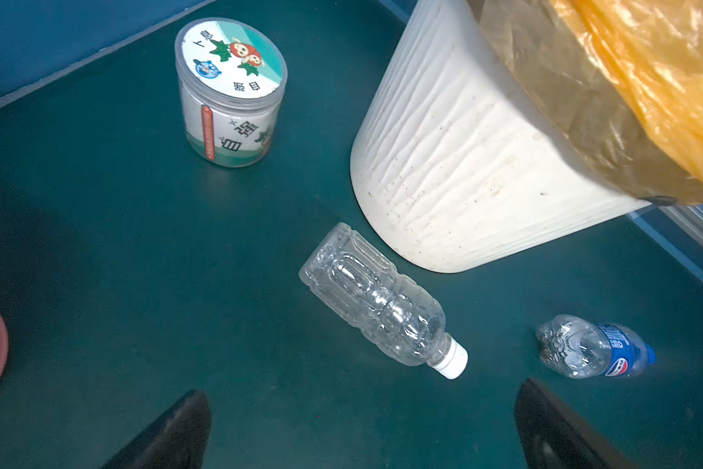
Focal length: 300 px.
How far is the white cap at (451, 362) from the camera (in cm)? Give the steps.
Actual size ≈ 2.8 cm
Edges: (443, 375), (462, 346)
Size in pixels = √((462 - 443)² + (375 - 346)²) = 35 px
Depth = focal length × actual size / size in pixels = 300 × 2.8 / 35 = 24.0 cm
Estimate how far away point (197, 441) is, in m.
0.087
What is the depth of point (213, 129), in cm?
25.1
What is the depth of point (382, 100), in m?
0.274
